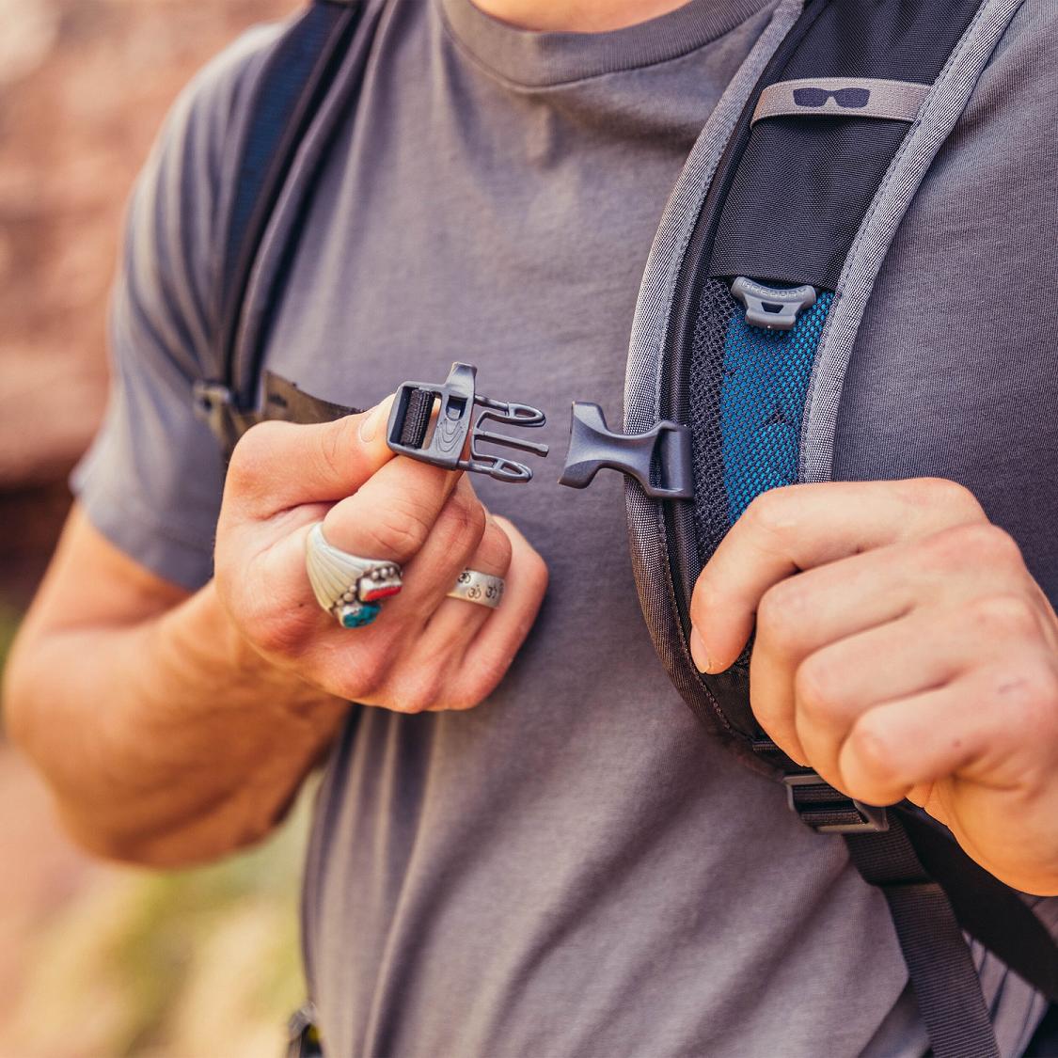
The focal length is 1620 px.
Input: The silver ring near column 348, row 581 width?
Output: 0.019m
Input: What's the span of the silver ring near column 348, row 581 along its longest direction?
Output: 0.029m
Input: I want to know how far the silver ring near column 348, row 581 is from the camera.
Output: 0.485m
